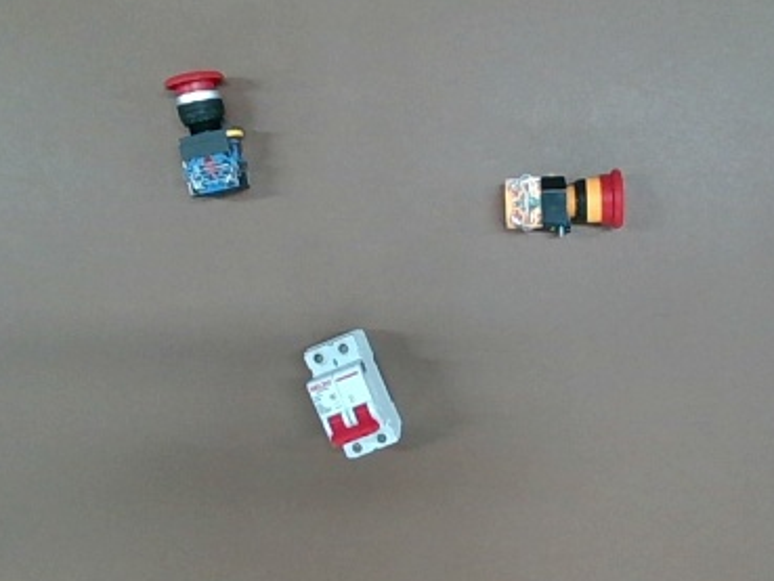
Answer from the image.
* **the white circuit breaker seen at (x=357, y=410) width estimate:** 4.5 centimeters
